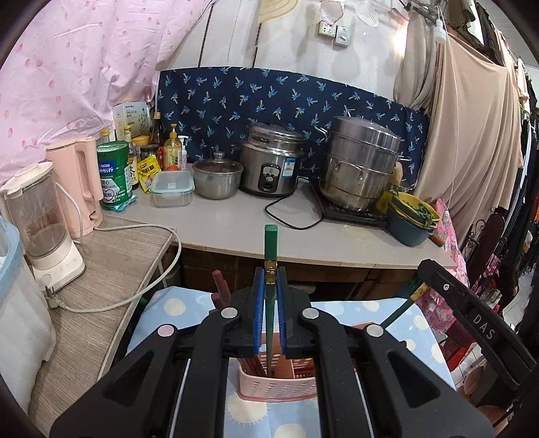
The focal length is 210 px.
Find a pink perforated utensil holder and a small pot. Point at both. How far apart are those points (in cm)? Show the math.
Pink perforated utensil holder: at (253, 388), depth: about 19.6 cm
Small pot: at (216, 177), depth: about 67.1 cm
Offset across the image: about 38.9 cm
Depth offset = 67.1 - 19.6 = 47.5 cm
Straight-line distance = sqrt(offset across the image^2 + depth offset^2) = sqrt(38.9^2 + 47.5^2) = 61.4 cm
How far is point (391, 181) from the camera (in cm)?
78.6
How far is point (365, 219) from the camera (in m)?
0.72
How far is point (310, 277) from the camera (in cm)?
69.8
